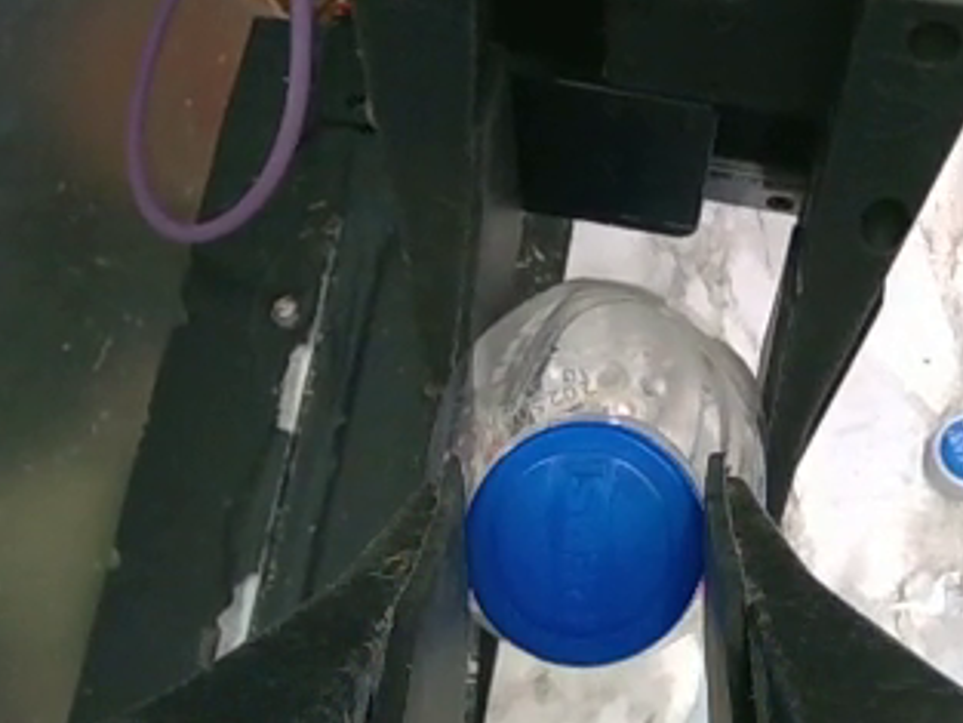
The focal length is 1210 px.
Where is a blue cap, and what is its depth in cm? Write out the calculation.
Pixel: (589, 512)
Endpoints: (586, 423), (586, 663)
Size in the image = 663 - 423 = 240 px
Physical size: about 2.9 cm
Distance from the camera = focal length * physical size / size in the image = 1210 * 2.9 / 240 = 14.6 cm
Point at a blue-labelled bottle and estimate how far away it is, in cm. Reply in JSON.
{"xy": [610, 389], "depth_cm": 18.4}
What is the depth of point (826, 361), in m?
0.20
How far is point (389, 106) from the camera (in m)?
0.20
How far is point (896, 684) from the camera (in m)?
0.08
